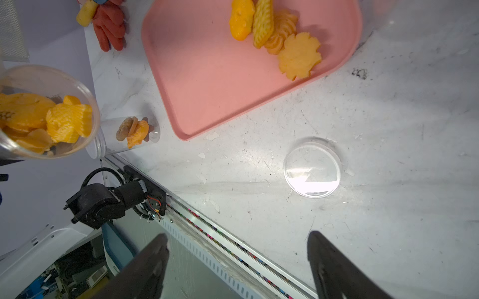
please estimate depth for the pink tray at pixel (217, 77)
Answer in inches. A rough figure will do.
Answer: About 10 in
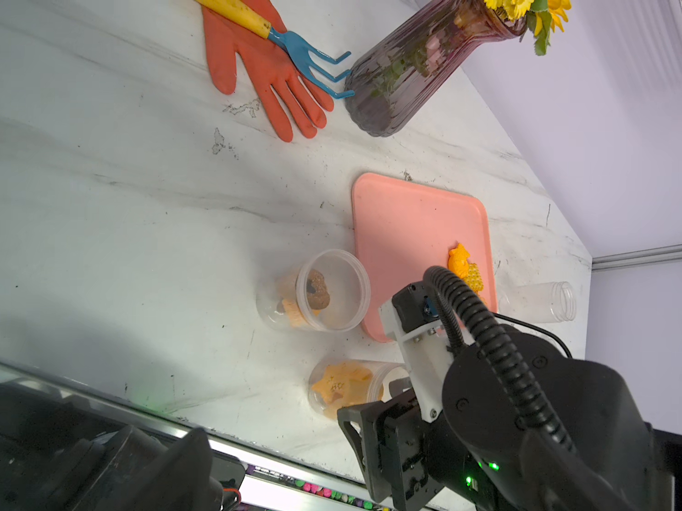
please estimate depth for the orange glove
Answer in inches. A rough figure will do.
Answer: About 14 in
